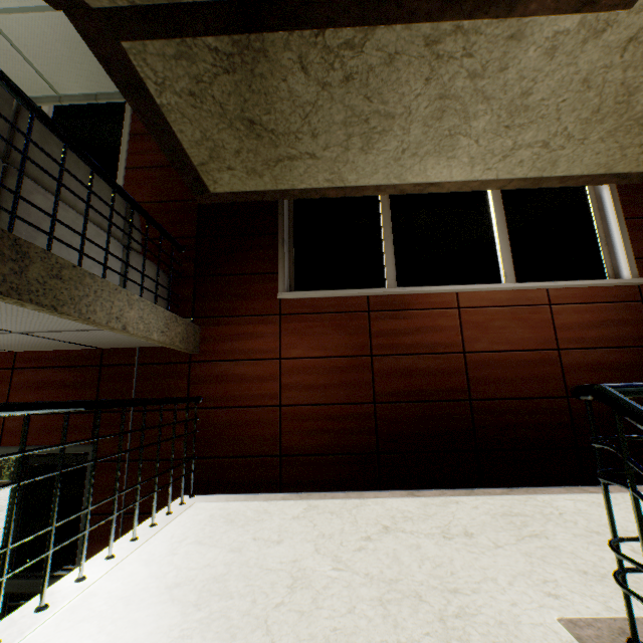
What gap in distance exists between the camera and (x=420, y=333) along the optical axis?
3549 millimetres

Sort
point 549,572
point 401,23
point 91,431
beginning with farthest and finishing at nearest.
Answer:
point 91,431, point 401,23, point 549,572

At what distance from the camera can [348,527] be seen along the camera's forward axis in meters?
2.37

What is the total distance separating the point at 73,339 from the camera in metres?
3.00

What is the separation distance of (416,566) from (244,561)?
1.01 metres

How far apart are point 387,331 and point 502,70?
2.39 metres

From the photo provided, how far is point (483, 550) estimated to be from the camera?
199cm

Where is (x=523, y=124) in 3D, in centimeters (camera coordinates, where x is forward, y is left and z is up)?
(292, -184, 179)

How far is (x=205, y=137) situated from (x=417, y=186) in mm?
2341

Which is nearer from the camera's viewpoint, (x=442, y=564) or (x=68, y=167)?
(x=442, y=564)

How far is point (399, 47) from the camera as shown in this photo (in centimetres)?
224

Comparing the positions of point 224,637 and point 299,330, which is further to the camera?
point 299,330

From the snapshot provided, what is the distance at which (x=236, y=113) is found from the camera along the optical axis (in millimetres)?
2715

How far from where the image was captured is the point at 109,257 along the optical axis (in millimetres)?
2674

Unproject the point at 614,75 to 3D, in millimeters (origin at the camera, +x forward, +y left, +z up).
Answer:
(2490, -2268, 1903)

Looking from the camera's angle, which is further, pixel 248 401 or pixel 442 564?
pixel 248 401

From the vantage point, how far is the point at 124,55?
87.9 inches

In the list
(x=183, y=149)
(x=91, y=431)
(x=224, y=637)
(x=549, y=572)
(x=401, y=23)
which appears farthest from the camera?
(x=91, y=431)

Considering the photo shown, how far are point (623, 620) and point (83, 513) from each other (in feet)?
13.7

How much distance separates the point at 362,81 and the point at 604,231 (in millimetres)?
3493

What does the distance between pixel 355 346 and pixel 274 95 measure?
2409 millimetres

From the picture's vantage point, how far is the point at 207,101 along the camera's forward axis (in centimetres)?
260

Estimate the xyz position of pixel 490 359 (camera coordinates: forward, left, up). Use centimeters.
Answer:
(346, -182, -41)
